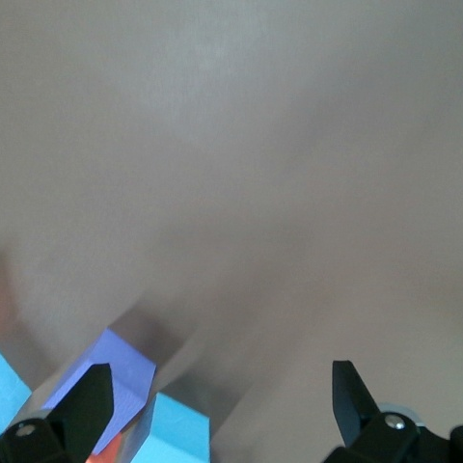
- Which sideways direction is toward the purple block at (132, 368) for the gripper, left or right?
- left
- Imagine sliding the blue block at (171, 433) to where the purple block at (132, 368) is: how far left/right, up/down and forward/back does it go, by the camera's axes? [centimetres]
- 3.3 centimeters to the left, then 5.7 centimeters up, then 0.1 centimeters back
